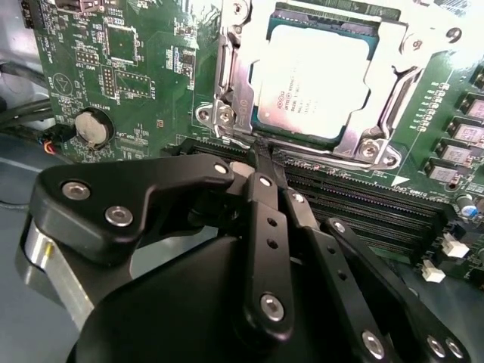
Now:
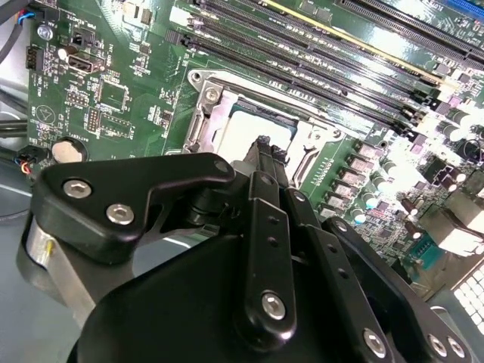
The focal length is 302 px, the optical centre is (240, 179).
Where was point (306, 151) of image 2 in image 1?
[398, 75]
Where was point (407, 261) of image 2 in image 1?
out of view
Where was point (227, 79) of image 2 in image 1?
out of view
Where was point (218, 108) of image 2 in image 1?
[249, 28]
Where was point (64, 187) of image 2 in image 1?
on the gripper
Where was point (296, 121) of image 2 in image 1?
[377, 25]
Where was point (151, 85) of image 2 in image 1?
[161, 18]
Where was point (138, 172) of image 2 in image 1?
on the gripper
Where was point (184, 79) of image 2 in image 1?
out of view
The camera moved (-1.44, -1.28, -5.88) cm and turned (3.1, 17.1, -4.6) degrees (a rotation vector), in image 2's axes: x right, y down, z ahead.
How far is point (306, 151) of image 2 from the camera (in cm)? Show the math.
In image 1: (398, 75)
Lens distortion: small
Corrected for the turn = (398, 75) rotated by (-3.1, -17.1, 4.6) degrees = (301, 111)
Shift in y = 111 - 151 = -40 px
Pixels from centre = 111 - 179 = -68 px
Depth = (focal length · move down - pixels from centre · move ahead) / shift = (302 · (-1.28) - (-68) · (-5.88)) / (-40) = (-386.56 - 399.84) / (-40) = -786.4 / (-40) = 19.7 cm
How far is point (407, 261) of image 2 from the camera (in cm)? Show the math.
In image 1: out of view, so can't triangulate
Depth by eye ≈ 23.7 cm
